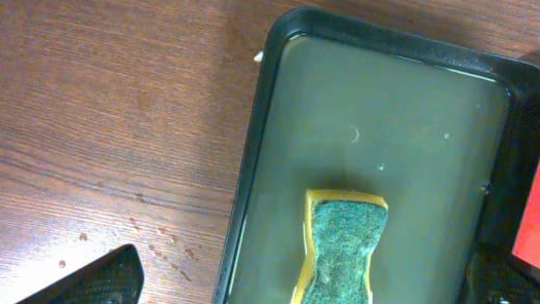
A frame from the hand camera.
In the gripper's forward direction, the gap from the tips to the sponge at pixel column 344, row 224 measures 11 cm.
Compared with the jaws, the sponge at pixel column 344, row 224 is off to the right.
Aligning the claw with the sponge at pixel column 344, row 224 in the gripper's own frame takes 3 cm right and 8 cm down.
